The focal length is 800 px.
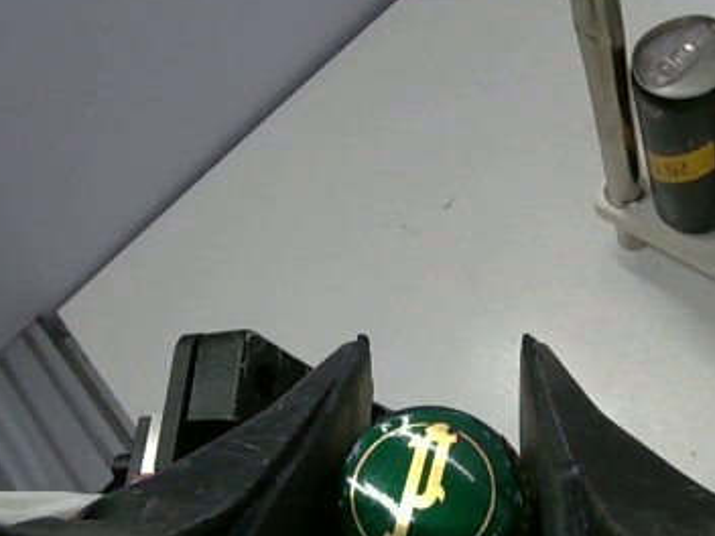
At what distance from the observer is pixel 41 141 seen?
0.673m

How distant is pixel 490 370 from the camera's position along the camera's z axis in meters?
0.121

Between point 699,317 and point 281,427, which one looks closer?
point 281,427

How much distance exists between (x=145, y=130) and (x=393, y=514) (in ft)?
2.191

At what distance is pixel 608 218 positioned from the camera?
53.7cm

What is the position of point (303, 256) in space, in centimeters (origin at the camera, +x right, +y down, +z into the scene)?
(-4.4, -1.0, 69.4)

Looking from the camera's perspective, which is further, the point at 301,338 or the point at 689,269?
the point at 301,338

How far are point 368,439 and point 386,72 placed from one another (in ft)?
2.270

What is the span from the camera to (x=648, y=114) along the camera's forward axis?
15.89 inches

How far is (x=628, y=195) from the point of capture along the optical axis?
1.693ft

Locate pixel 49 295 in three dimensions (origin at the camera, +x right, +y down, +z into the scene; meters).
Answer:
(-0.275, 0.025, 0.767)

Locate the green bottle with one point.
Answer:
[431, 492]

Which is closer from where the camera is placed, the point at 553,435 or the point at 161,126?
the point at 553,435

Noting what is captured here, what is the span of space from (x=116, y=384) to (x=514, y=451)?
66.3 centimetres

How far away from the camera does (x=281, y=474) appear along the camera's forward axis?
9.0 cm

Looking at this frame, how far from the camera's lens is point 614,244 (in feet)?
1.919

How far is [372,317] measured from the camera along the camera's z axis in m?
0.640

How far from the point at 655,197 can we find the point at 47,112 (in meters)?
0.470
